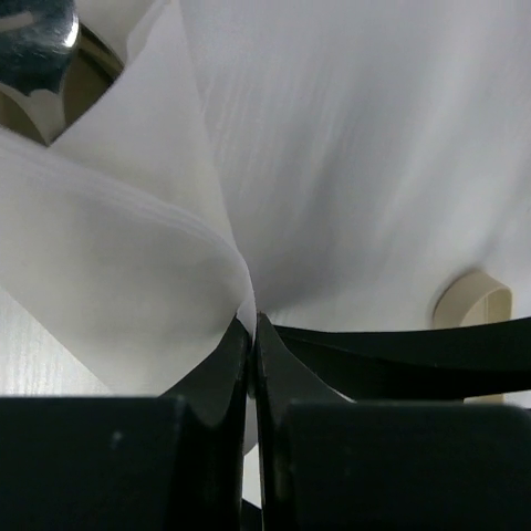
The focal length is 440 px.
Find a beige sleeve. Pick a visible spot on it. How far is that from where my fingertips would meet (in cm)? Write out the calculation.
Where the fingertips would meet: pixel (248, 321), depth ≈ 14.9 cm
Beige sleeve: pixel (474, 299), depth ≈ 25.2 cm
Ahead = object depth - fingertip depth = 25.2 - 14.9 = 10.3 cm
Right of the fingertips ≈ 12.9 cm
Down from the fingertips ≈ 0.0 cm
Distance = √(ahead² + right² + down²) = √(10.3² + 12.9² + 0.0²) = 16.5 cm
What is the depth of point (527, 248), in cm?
28.3
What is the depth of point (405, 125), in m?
0.18
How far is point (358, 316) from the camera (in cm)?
23.6
